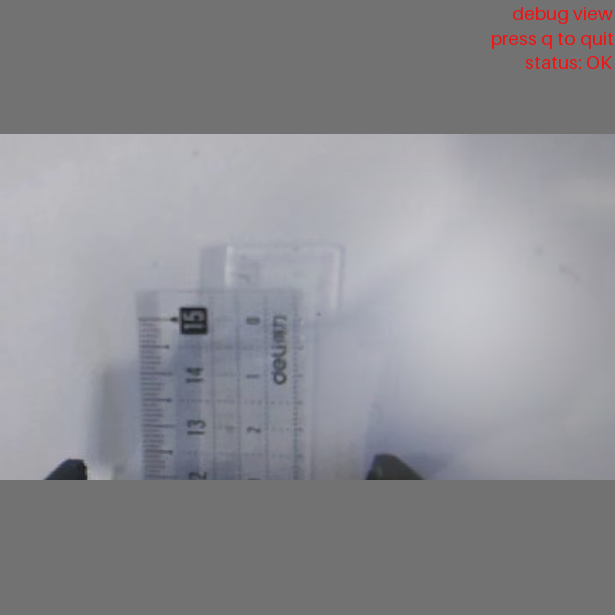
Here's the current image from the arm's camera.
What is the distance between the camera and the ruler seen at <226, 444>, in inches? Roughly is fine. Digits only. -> 5
